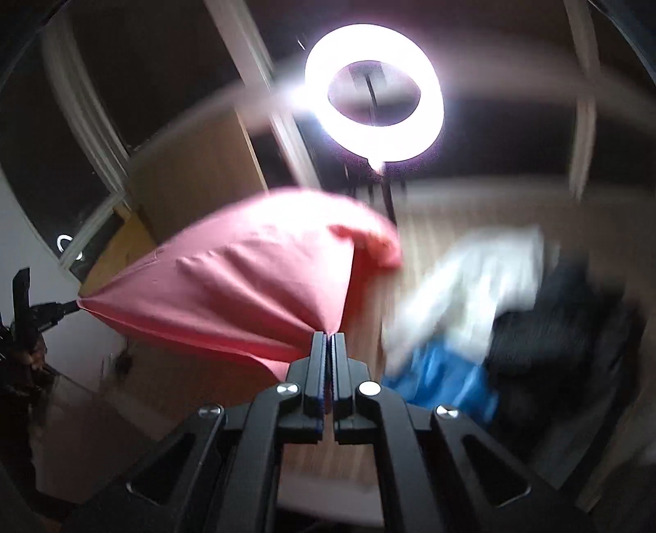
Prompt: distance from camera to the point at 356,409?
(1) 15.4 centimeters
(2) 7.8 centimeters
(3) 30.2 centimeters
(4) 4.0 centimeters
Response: 2

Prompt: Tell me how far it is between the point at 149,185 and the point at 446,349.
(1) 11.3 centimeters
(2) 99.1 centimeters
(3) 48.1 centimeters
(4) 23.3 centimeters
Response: 2

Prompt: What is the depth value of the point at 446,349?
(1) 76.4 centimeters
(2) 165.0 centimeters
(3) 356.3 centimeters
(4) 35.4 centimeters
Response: 4

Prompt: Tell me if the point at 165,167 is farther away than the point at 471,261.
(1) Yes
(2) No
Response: 1

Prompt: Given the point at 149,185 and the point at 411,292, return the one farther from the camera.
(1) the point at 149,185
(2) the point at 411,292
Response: 1

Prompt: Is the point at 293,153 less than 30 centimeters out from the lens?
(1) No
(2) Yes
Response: 1

